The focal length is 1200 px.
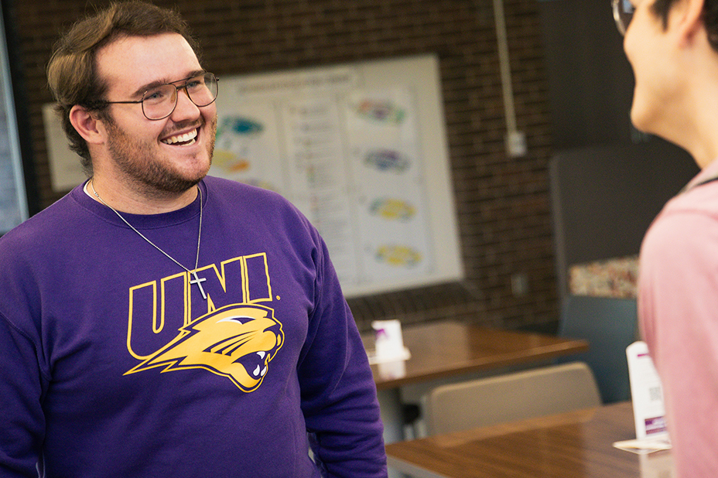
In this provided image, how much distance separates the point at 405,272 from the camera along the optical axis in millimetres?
8454

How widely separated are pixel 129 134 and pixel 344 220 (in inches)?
252

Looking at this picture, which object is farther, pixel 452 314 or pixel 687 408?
pixel 452 314

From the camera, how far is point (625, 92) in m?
8.98

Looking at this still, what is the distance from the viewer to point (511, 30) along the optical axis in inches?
334

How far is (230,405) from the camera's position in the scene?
5.89 ft

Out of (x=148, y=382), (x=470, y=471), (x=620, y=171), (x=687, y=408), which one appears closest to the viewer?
(x=687, y=408)

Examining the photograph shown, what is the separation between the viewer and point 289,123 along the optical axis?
812cm

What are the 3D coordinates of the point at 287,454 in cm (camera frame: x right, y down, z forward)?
(-11, 33, 185)

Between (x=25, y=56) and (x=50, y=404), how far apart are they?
6.15 m

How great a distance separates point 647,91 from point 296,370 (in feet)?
3.33

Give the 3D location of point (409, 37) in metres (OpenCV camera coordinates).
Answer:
(0.35, -1.40, 8.28)

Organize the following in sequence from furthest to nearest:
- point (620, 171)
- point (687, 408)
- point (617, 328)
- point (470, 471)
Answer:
1. point (620, 171)
2. point (617, 328)
3. point (470, 471)
4. point (687, 408)

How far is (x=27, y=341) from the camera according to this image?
173cm

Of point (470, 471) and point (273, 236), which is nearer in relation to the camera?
point (273, 236)

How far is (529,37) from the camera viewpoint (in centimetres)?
852

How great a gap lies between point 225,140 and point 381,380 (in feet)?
14.6

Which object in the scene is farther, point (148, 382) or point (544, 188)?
point (544, 188)

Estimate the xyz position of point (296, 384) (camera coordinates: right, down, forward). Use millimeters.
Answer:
(-98, 231, 1942)

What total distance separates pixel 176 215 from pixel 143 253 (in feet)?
0.30

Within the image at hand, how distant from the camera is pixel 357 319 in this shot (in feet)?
26.1

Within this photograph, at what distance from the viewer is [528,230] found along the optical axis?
28.1ft

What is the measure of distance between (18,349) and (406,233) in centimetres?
676
